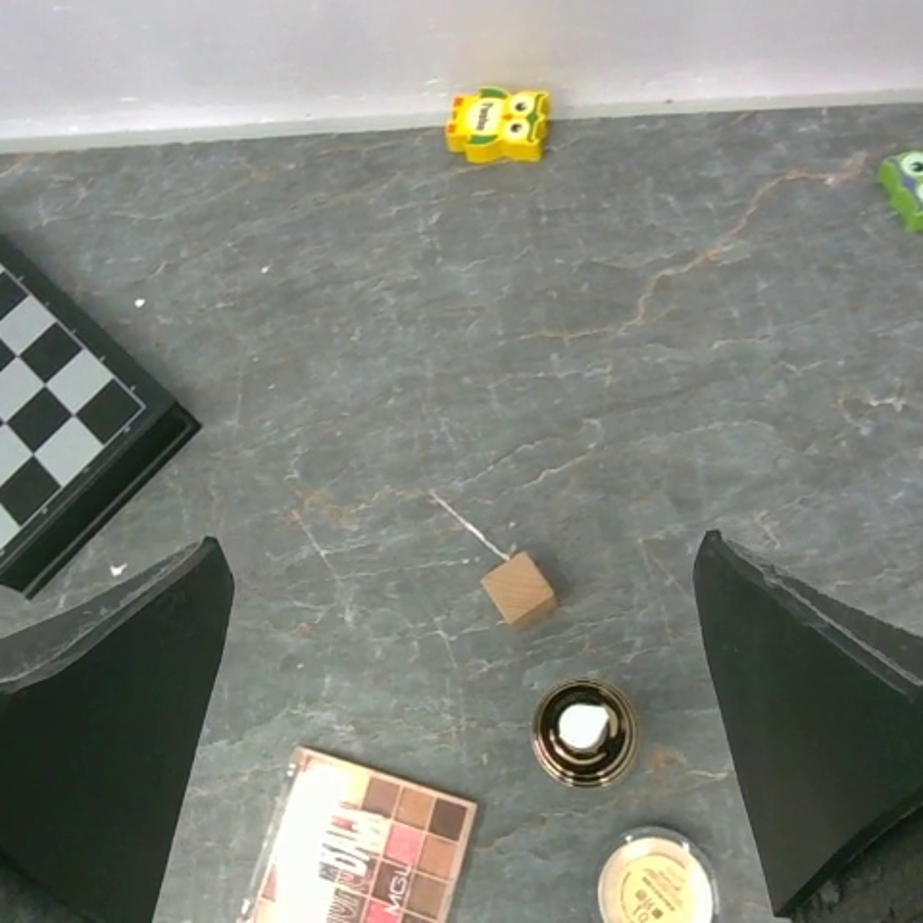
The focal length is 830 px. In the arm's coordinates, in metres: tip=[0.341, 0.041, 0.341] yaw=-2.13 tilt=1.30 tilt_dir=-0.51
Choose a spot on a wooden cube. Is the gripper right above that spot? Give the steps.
Wooden cube: at (516, 585)
Going straight down, the gripper lands at: (550, 699)
Gap right in the image: about -0.025 m
Gap up in the image: about 0.076 m
Image right, in the arm's axes = (cos(yaw), sin(yaw)) = (cos(-2.13), sin(-2.13)) = (-0.531, -0.848)
Image up, in the arm's axes = (-sin(yaw), cos(yaw)) = (0.848, -0.531)
Move = gap right * image right + gap up * image up = -0.025 * (-0.531, -0.848) + 0.076 * (0.848, -0.531) = (0.078, -0.019) m
New position = tip + move = (0.341, 0.041) + (0.078, -0.019) = (0.419, 0.022) m
Distance to move = sqrt(0.078^2 + (-0.019)^2) = 0.080 m
Lined up (within 0.02 m)? 0.080 >= 0.02, so no
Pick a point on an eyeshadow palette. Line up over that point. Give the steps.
Eyeshadow palette: at (368, 831)
Going straight down, the gripper lands at: (550, 699)
Gap right in the image: about -0.110 m
Gap up in the image: about -0.048 m
Image right, in the arm's axes = (cos(yaw), sin(yaw)) = (cos(-2.13), sin(-2.13)) = (-0.531, -0.848)
Image up, in the arm's axes = (-sin(yaw), cos(yaw)) = (0.848, -0.531)
Move = gap right * image right + gap up * image up = -0.110 * (-0.531, -0.848) + (-0.048) * (0.848, -0.531) = (0.018, 0.119) m
New position = tip + move = (0.341, 0.041) + (0.018, 0.119) = (0.359, 0.160) m
Distance to move = sqrt(0.018^2 + 0.119^2) = 0.120 m
Lined up before the move (within 0.02 m)? 0.120 >= 0.02, so no
